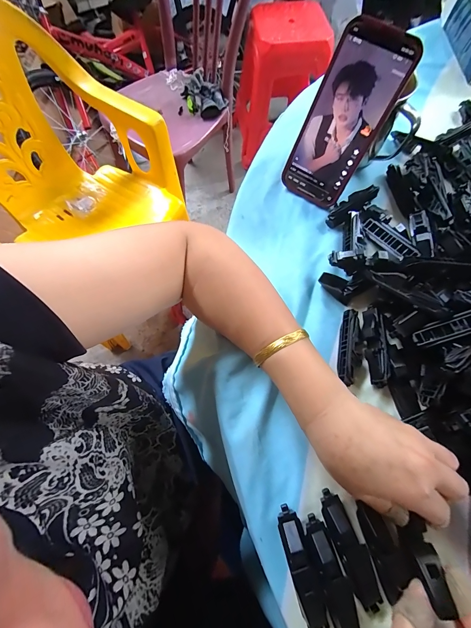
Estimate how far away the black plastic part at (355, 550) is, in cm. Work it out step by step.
Edge pixels: (325, 488), (378, 611)
True size across the view ≈ 10.6 cm
Size in the image = √((378 - 325)² + (611 - 488)²) = 134 px
Focal length ≈ 290 px
Distance from the camera = focal length × true size / size in the image = 290 × 10.6 / 134 = 22.9 cm
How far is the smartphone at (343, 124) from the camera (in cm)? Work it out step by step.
Edge pixels: (393, 24), (305, 199)
True size across the view ≈ 21.3 cm
Size in the image = √((393 - 305)² + (199 - 24)²) = 196 px
Distance from the camera = focal length × true size / size in the image = 290 × 21.3 / 196 = 31.5 cm
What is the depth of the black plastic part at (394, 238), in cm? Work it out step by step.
Edge pixels: (367, 219), (417, 257)
True size across the view ≈ 7.0 cm
Size in the image = √((417 - 367)² + (257 - 219)²) = 63 px
Distance from the camera = focal length × true size / size in the image = 290 × 7.0 / 63 = 32.2 cm
